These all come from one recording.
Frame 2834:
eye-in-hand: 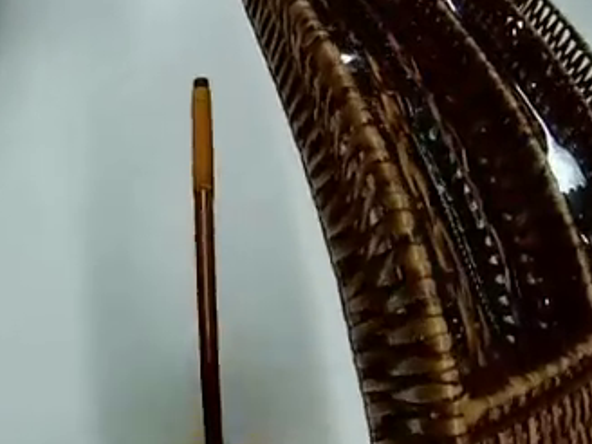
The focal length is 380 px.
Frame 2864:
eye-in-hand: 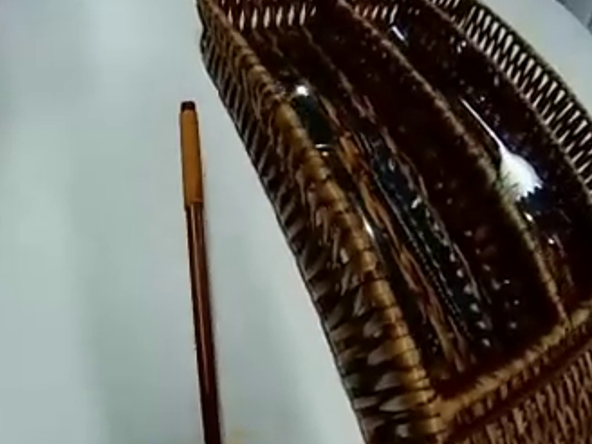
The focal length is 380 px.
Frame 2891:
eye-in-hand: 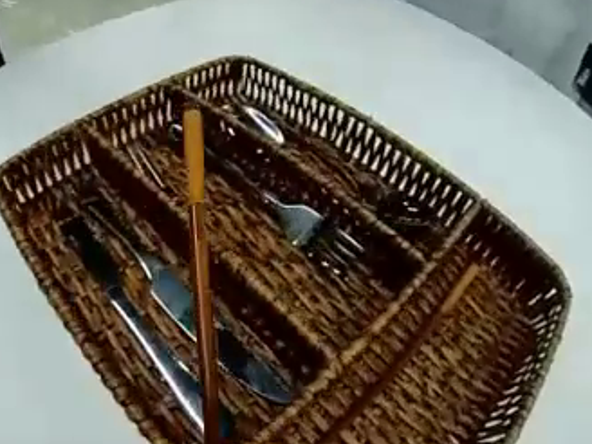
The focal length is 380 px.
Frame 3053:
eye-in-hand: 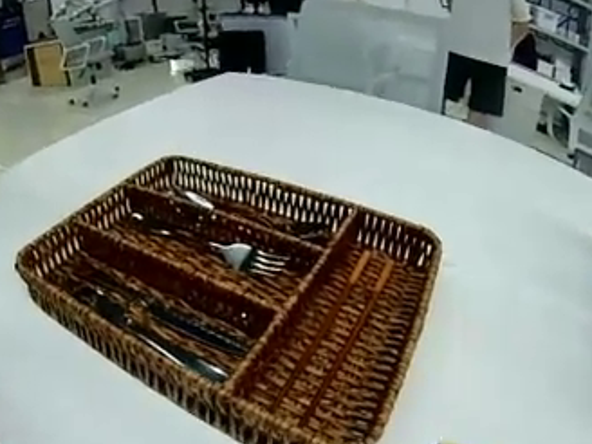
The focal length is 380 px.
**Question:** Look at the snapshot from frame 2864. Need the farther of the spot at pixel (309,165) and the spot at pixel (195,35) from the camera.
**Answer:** spot at pixel (195,35)

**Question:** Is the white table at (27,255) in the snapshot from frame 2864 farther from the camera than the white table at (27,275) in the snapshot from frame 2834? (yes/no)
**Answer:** Yes.

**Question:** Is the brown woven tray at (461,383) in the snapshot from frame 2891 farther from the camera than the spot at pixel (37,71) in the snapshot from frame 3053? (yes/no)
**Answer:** No.

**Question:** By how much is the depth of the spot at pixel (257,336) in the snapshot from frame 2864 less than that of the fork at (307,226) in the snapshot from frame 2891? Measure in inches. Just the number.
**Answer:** 4.1

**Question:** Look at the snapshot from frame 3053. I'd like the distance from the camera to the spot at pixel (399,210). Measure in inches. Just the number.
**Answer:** 20.9

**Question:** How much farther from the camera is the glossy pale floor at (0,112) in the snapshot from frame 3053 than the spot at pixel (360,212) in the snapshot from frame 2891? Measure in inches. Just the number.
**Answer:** 122.3

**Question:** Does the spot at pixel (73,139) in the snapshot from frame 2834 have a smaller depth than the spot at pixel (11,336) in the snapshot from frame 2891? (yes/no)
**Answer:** Yes.

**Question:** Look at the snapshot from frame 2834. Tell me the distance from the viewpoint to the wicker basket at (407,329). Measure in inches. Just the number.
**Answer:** 4.0

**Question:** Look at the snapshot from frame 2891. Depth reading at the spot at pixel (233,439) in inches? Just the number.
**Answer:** 6.8

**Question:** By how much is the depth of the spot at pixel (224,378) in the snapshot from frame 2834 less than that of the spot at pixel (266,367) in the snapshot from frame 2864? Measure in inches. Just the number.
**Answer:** 1.0

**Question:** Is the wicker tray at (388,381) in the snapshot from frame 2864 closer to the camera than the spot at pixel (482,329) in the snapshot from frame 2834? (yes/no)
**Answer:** Yes.

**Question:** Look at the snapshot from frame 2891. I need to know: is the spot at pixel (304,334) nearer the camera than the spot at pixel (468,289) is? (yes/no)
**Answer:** Yes.

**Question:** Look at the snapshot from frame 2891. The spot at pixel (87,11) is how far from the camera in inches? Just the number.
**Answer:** 102.0

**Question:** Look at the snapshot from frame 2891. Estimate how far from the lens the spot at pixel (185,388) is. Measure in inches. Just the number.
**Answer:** 7.3

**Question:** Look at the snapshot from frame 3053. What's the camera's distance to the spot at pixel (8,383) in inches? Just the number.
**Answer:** 9.2

